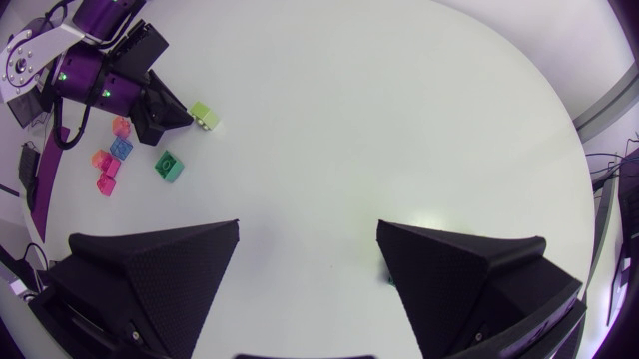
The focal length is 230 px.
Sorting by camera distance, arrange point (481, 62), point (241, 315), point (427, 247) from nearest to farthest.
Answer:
point (427, 247), point (241, 315), point (481, 62)

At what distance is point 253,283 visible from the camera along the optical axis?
9.08 inches

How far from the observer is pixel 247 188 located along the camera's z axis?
267 mm

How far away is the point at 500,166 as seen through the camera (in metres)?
0.25

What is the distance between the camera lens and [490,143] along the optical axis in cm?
26.6

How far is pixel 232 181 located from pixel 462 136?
32.1 cm

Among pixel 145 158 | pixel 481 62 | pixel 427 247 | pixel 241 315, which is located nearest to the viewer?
pixel 427 247

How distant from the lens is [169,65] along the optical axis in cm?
35.5

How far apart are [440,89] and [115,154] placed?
544mm

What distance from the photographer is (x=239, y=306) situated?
0.22 m

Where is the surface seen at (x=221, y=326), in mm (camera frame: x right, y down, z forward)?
(-111, 195, 214)

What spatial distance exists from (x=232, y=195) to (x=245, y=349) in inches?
7.80

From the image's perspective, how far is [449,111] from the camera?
285mm

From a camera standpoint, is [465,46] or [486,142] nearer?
[486,142]

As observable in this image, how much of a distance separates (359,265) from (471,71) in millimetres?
379

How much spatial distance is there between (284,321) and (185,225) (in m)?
0.17

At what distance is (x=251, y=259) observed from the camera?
240 mm

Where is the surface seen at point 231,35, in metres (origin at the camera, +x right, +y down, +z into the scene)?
(-0.153, -0.254, 0.363)

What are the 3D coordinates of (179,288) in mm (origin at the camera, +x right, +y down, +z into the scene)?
(-45, 41, 60)

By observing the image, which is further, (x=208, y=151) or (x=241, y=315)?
(x=208, y=151)

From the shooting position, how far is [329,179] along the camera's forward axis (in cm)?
26.4

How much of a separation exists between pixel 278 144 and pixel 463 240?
9.68 inches
